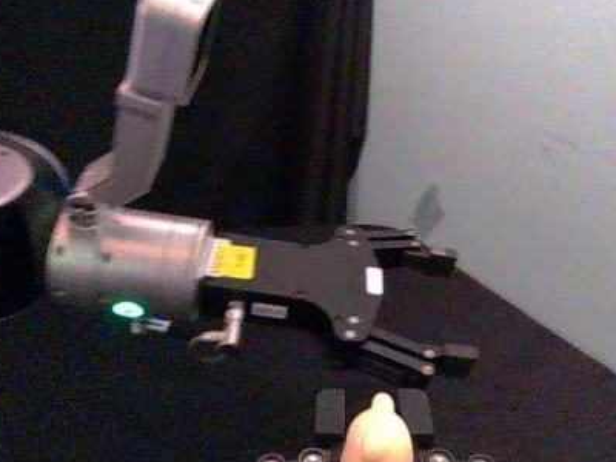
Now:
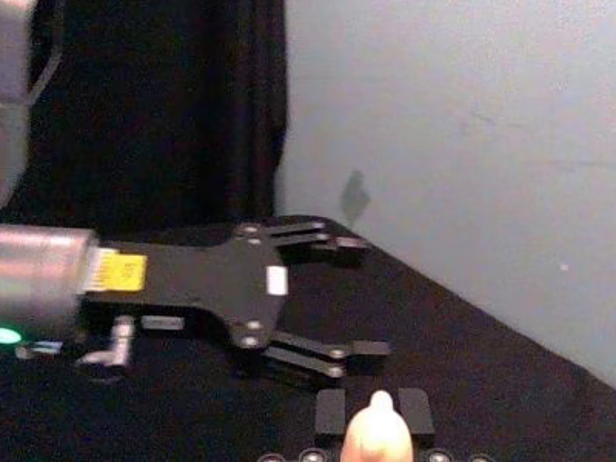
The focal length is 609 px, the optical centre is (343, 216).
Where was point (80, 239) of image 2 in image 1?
[202, 228]
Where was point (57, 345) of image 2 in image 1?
[167, 324]
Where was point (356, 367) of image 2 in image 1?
[446, 368]
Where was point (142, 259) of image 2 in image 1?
[253, 251]
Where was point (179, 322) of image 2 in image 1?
[283, 311]
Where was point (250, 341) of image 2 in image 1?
[350, 334]
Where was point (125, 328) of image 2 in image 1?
[237, 312]
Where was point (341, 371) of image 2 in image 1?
[432, 370]
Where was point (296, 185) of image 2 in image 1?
[369, 195]
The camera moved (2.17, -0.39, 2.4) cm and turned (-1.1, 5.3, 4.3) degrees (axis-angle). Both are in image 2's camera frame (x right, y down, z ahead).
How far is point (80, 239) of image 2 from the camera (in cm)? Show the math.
Same point in image 1: (202, 228)
Lens distortion: small
Without the rotation = (202, 228) rotated by (1.1, -5.3, -4.3) degrees = (142, 229)
Shift in x = 142 - 80 = 62 px
Pixels from centre = 142 - 343 = -201 px
Depth = (focal length · move right - pixels from centre · move ahead) / shift = (609 · 2.17 - (-201) · 2.4) / 62 = (1321.53 - (-482.4)) / 62 = 1803.93 / 62 = 29.1 cm
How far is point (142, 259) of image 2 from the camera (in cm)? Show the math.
Same point in image 1: (253, 251)
Lens distortion: small
Without the rotation = (253, 251) rotated by (1.1, -5.3, -4.3) degrees = (197, 249)
Shift in x = 197 - 142 = 55 px
Pixels from centre = 197 - 343 = -146 px
Depth = (focal length · move right - pixels from centre · move ahead) / shift = (609 · 2.17 - (-146) · 2.4) / 55 = (1321.53 - (-350.4)) / 55 = 1671.93 / 55 = 30.4 cm
